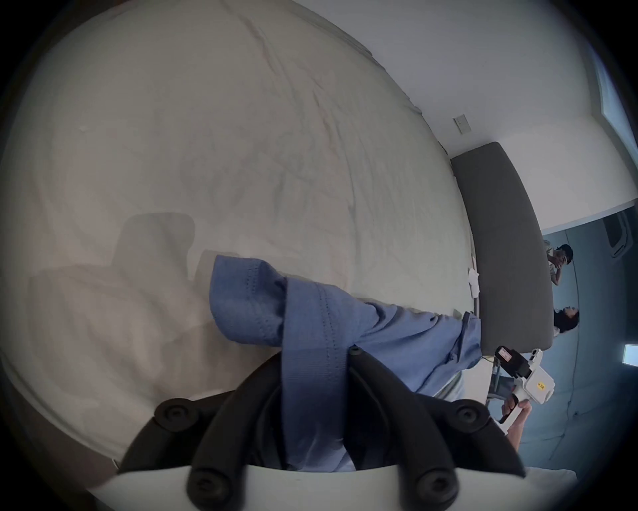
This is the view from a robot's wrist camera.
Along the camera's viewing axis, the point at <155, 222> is 89mm out.
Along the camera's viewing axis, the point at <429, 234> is 367mm out.
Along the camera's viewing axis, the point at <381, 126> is 338mm out.
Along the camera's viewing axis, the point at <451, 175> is 952mm out.
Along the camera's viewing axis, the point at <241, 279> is 98mm out.
